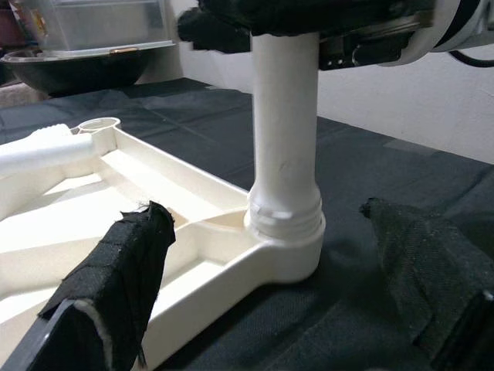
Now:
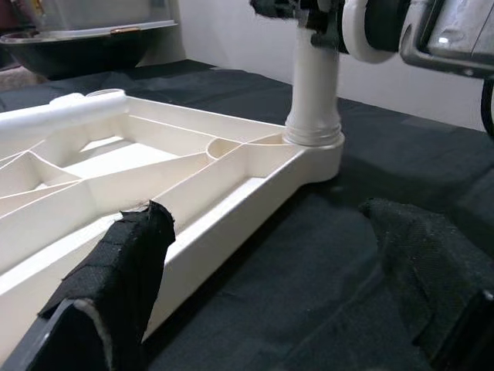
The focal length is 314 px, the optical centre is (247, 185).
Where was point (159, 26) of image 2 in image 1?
[157, 46]
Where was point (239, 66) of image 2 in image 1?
[234, 86]
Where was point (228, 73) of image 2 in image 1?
[223, 92]
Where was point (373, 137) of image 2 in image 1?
[356, 161]
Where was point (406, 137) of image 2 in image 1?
[387, 161]
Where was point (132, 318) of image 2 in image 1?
on the gripper
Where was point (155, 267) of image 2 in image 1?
on the gripper
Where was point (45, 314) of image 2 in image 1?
on the gripper
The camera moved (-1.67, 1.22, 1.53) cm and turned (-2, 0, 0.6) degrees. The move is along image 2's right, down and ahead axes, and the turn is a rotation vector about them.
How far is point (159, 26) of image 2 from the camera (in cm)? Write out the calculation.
Same point in image 1: (157, 46)
Lens distortion: small
Without the rotation = (157, 46) rotated by (2, 0, -0.6) degrees = (154, 34)
Parallax in y = 34 - 26 = 8 px, too small to triangulate
Depth by eye: about 74.7 cm
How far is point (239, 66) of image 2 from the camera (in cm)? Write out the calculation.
Same point in image 1: (234, 86)
Lens distortion: small
Without the rotation = (234, 86) rotated by (2, 0, -0.6) degrees = (233, 74)
Parallax in y = 74 - 66 = 8 px, too small to triangulate
Depth by eye: about 77.8 cm
